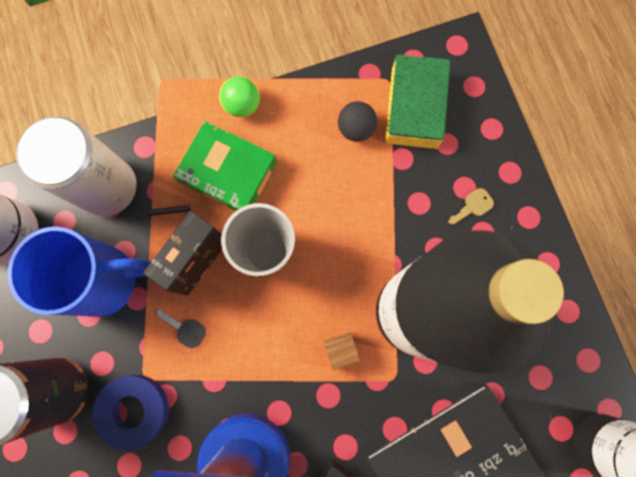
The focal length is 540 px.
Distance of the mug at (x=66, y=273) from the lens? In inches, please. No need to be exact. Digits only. 22
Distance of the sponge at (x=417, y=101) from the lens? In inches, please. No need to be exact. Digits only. 22
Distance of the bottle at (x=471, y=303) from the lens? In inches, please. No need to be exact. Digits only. 11
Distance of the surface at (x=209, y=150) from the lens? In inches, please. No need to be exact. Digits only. 22
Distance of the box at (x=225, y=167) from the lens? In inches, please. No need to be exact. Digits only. 22
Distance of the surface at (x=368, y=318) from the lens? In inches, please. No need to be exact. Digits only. 22
